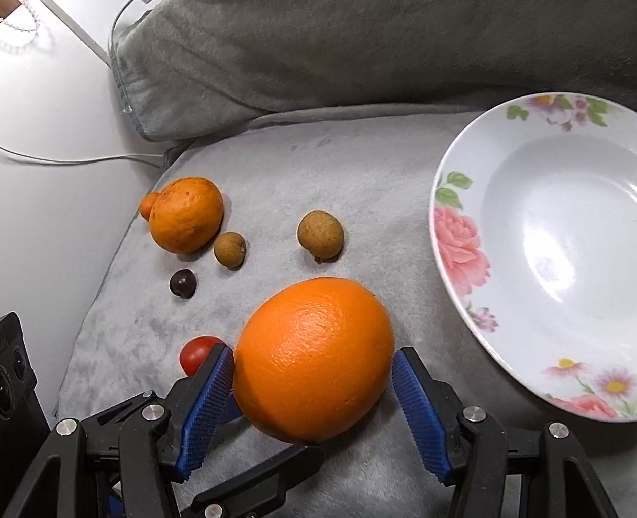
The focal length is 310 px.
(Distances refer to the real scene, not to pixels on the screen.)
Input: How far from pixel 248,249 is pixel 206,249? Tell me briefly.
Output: About 5.4 centimetres, straight-line.
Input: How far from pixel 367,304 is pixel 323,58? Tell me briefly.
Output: About 20.6 centimetres, straight-line.
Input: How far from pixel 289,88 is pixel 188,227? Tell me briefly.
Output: About 16.5 centimetres, straight-line.
